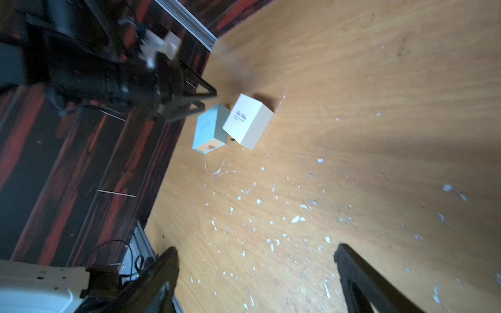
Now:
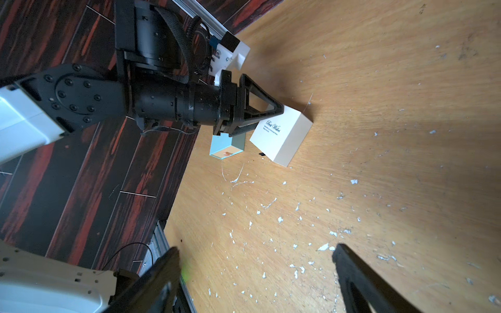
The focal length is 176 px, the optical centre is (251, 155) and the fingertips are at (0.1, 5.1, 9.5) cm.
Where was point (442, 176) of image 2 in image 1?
[385, 148]
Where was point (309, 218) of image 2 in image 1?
[283, 196]
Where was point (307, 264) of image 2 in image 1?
[282, 236]
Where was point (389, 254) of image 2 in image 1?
[347, 215]
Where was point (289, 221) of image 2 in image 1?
[266, 201]
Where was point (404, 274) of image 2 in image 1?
[358, 230]
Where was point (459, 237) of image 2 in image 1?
[397, 194]
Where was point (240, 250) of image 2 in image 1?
[222, 235]
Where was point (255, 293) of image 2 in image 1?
[236, 272]
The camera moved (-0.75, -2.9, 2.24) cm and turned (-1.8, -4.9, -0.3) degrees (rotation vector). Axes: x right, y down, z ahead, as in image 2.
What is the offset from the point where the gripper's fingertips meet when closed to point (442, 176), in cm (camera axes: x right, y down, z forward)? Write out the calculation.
Match in image 1: (385, 148)
Lens distortion: small
Without the rotation = (385, 148) rotated by (1.8, 4.9, 0.3) degrees = (411, 143)
Parallax in y = 143 - 176 = -33 px
Pixels from centre = 143 - 155 = -12 px
Depth = (focal length * move down - pixels from centre * move ahead) / parallax = (176 * (-2.9) - (-12) * 2.24) / (-33) = (-510.4 - (-26.88)) / (-33) = -483.52 / (-33) = 14.7 cm
Right of the camera ~ 16.0 cm
Down from the camera ~ 1.6 cm
Offset = (right, down, depth) - fingertips = (16.0, 1.6, 14.7) - (0.1, 5.1, 9.5) = (15.9, -3.5, 5.2) cm
Between the fingers? no
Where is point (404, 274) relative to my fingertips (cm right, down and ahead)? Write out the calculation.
Match in image 1: (358, 230)
Lens distortion: small
Without the rotation = (358, 230) rotated by (1.8, 4.9, 0.3) degrees = (378, 228)
Parallax in y = 228 - 274 = -46 px
Pixels from centre = 228 - 155 = 73 px
Depth = (focal length * move down - pixels from centre * move ahead) / parallax = (176 * (-2.9) - 73 * 2.24) / (-46) = (-510.4 - 163.52) / (-46) = -673.92 / (-46) = 14.7 cm
Right of the camera ~ 12.8 cm
Down from the camera ~ 9.3 cm
Offset = (right, down, depth) - fingertips = (12.8, 9.3, 14.7) - (0.1, 5.1, 9.5) = (12.7, 4.2, 5.2) cm
Between the fingers? no
